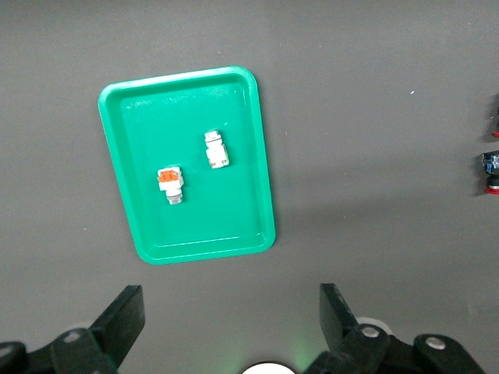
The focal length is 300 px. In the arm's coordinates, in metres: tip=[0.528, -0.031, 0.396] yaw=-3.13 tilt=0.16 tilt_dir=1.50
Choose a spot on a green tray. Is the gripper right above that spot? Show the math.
Green tray: at (157, 118)
Spot straight below the gripper: (248, 170)
Offset right in the picture ≈ -0.159 m
Offset up in the picture ≈ 0.096 m
Picture right, in the arm's axes = (cos(yaw), sin(yaw)) = (cos(-3.13), sin(-3.13)) = (-1.000, -0.012)
Picture up, in the arm's axes = (-sin(yaw), cos(yaw)) = (0.012, -1.000)
Move = offset right × picture right + offset up × picture up = -0.159 × (-1.000, -0.012) + 0.096 × (0.012, -1.000) = (0.160, -0.094) m
Goal = tip + move = (0.528, -0.031) + (0.160, -0.094) = (0.688, -0.125) m
Distance to move = √(0.160² + (-0.094)²) = 0.186 m
Lined up (within 0.02 m)? 0.186 ≥ 0.02, so no
